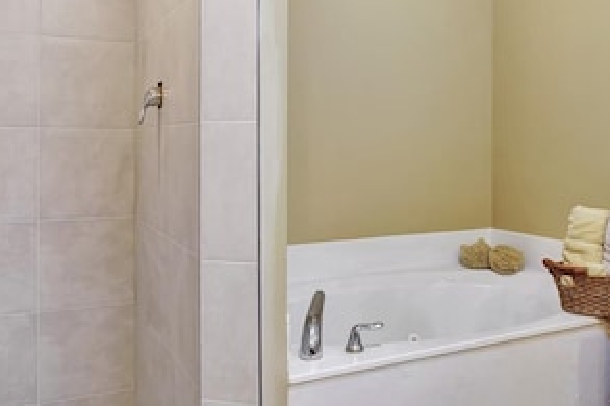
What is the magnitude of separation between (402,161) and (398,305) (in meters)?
0.67

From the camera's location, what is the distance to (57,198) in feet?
8.36

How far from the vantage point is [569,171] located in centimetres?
265

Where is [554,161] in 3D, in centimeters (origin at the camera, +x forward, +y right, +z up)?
(273, 109, 18)

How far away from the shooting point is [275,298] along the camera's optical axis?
5.08ft

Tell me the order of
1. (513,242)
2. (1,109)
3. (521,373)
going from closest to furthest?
(521,373), (1,109), (513,242)

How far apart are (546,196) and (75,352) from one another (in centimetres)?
198

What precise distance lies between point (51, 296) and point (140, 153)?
2.02ft

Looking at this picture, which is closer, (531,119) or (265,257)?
(265,257)

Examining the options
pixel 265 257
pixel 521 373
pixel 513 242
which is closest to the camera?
pixel 265 257

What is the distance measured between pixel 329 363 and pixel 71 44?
61.4 inches

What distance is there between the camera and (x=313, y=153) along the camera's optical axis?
9.20 feet

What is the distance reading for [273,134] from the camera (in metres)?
1.52

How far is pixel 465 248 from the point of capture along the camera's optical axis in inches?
118

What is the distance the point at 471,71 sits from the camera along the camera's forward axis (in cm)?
307

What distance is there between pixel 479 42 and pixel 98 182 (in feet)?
5.90

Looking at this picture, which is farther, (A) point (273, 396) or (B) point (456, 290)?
(B) point (456, 290)

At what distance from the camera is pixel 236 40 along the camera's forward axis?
1498 mm

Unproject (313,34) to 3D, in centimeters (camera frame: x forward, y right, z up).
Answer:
(278, 5, 70)

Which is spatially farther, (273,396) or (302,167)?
(302,167)

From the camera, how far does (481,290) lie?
269 centimetres

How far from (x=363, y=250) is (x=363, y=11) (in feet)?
3.42

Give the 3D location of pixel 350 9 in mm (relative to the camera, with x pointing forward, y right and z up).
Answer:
(2826, 207, 830)
